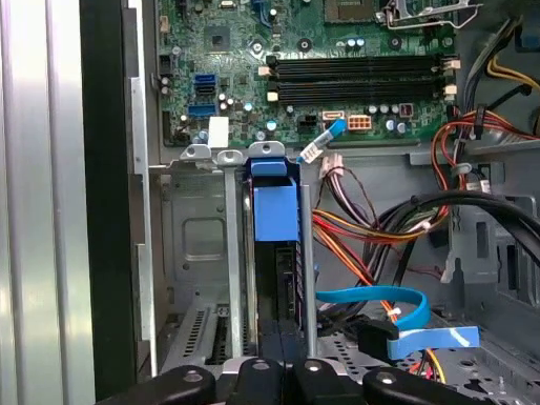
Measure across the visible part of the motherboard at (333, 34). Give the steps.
Physical span ≈ 24.3 cm
Edge pixels: (158, 34), (453, 34)
Apparent span = 453 - 158 = 295 px
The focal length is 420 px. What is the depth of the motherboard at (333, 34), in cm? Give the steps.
Distance = focal length * physical span / apparent span = 420 * 24.3 / 295 = 34.6 cm
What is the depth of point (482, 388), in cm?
23.2
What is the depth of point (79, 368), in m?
0.360
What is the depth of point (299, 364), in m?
0.117
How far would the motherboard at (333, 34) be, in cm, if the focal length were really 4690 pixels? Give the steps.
Distance = focal length * physical span / apparent span = 4690 * 24.3 / 295 = 386.3 cm
